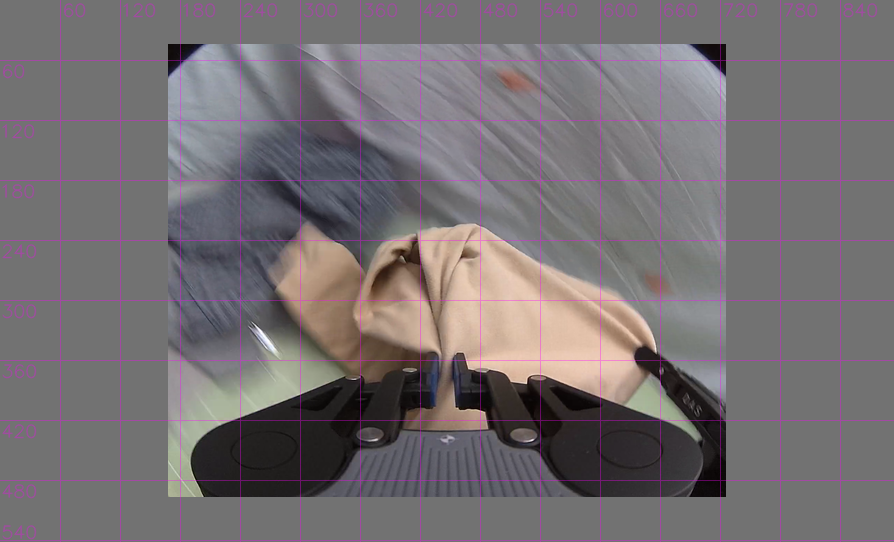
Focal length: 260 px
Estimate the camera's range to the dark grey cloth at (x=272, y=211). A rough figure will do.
250 millimeters.
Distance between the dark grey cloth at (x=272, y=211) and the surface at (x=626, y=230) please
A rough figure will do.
553 millimeters.
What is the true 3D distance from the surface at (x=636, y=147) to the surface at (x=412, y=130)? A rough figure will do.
386 millimeters.
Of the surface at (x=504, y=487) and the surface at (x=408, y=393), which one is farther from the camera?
The surface at (x=408, y=393).
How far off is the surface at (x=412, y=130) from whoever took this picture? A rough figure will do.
381 millimeters.
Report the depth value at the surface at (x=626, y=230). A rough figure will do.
380 millimeters.
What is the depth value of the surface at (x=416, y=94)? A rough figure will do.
338 millimeters.
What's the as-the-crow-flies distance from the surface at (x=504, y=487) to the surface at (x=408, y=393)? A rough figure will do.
57 millimeters.
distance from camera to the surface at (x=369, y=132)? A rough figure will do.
372 millimeters.
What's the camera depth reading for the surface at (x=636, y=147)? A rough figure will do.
291 millimeters.
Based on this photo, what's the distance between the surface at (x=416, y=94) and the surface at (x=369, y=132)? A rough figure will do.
105 millimeters.
